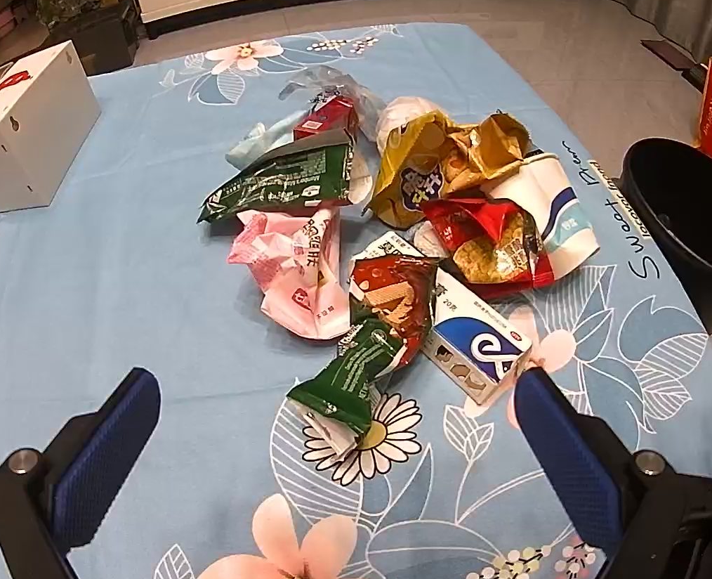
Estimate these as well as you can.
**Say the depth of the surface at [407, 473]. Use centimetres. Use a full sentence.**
The distance from the camera to the surface at [407, 473] is 24.3 cm.

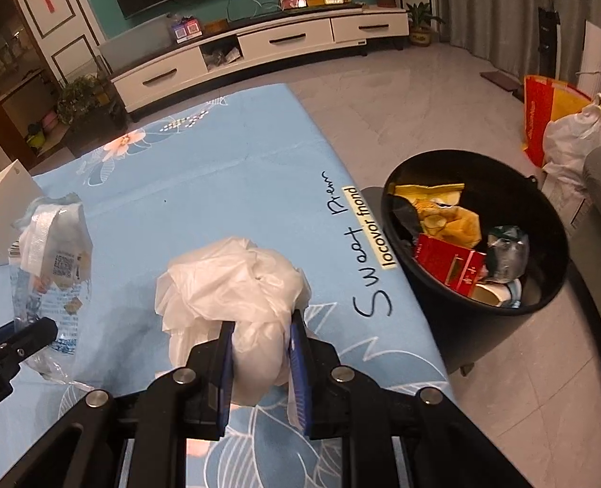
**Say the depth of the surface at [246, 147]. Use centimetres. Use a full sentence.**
The distance from the camera to the surface at [246, 147] is 38.7 cm.

